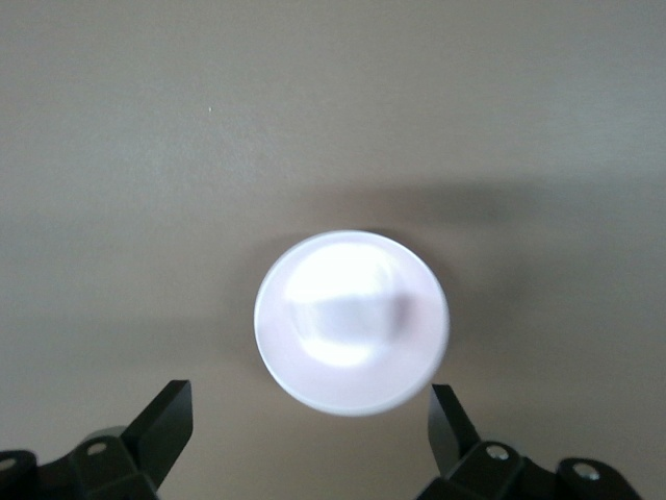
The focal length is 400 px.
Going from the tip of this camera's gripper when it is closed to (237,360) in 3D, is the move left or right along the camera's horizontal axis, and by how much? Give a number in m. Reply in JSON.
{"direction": "left", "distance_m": 0.064}

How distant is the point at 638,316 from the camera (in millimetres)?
296

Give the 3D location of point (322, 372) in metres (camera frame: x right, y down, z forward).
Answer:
(-0.010, 0.082, 0.280)

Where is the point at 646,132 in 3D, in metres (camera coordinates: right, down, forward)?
(0.215, -0.084, 0.277)

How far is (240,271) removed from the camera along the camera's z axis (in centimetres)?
29.3

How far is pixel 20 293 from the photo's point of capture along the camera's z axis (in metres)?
0.297

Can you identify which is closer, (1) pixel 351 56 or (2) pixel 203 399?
(1) pixel 351 56

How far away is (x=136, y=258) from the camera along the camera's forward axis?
29.2 cm

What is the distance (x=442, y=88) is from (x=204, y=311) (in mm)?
232

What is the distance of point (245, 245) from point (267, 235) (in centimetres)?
1.8

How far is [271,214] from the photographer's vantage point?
0.942 feet

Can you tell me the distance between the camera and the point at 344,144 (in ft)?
0.917

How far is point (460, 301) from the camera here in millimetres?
296

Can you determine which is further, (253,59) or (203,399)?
(203,399)

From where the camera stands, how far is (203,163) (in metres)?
0.282

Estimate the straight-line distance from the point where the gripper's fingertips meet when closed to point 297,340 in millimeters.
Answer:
120

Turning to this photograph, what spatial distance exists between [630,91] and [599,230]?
0.315 feet

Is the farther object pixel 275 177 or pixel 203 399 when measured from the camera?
pixel 203 399

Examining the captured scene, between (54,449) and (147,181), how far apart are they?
22.6cm

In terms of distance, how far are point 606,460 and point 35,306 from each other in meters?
0.452

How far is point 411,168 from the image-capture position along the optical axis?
28.2 cm

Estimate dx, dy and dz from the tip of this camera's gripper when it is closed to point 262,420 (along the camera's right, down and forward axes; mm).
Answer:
(-47, 66, 147)

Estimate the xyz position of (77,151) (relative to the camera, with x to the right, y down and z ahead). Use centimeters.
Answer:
(-18.2, -7.2, 28.1)

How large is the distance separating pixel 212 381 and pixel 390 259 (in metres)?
0.164

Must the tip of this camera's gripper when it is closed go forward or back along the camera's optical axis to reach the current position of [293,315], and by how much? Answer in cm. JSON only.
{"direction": "forward", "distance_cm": 12.0}
